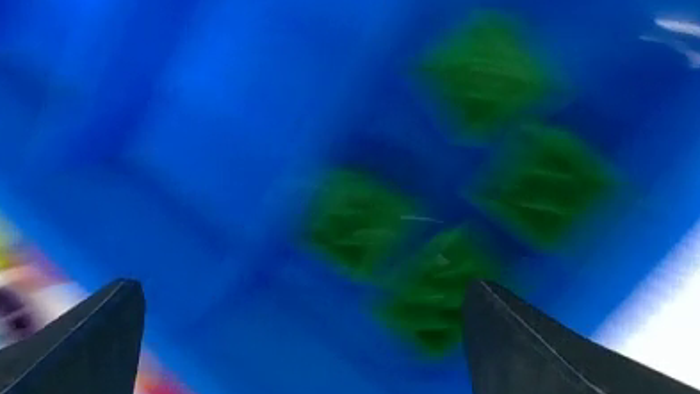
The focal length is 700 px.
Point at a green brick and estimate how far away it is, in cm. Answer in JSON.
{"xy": [481, 73], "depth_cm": 23.1}
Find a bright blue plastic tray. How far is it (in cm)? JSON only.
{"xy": [145, 47], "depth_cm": 28.0}
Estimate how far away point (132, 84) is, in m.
0.290
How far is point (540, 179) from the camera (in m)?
0.226
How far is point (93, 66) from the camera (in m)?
0.264
